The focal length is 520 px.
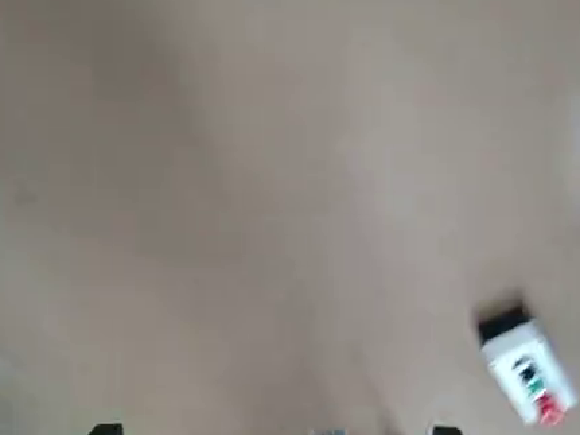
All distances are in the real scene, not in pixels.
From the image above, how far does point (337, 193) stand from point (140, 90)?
20.1cm

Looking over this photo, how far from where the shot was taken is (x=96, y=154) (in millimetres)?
493

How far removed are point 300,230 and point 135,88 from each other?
0.668 ft

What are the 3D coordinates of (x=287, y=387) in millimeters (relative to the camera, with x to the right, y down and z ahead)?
(-3, 212, 638)

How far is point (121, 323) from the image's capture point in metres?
0.59

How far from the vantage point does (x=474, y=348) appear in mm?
616

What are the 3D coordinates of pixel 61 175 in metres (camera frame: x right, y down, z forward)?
(-0.215, -0.038, 0.503)

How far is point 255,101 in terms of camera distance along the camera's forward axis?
0.47 m

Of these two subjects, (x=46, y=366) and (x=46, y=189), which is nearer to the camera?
(x=46, y=189)

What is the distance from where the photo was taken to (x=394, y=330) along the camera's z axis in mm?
603

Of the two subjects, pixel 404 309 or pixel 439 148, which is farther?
pixel 404 309

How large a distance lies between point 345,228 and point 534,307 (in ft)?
0.83

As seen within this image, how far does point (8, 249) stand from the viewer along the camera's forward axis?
54.1cm

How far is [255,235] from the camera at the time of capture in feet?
1.76

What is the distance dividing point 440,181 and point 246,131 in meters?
0.19

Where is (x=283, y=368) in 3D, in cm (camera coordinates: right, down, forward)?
(-0.8, 18.4, 62.5)

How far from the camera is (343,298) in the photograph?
0.58m

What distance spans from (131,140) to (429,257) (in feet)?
1.06

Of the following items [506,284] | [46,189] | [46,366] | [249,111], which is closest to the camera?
[249,111]

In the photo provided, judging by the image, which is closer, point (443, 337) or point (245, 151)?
point (245, 151)

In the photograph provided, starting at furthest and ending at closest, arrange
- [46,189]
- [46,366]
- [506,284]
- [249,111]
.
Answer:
[46,366], [506,284], [46,189], [249,111]

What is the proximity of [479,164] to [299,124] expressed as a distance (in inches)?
7.09

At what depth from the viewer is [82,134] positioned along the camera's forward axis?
0.48 meters
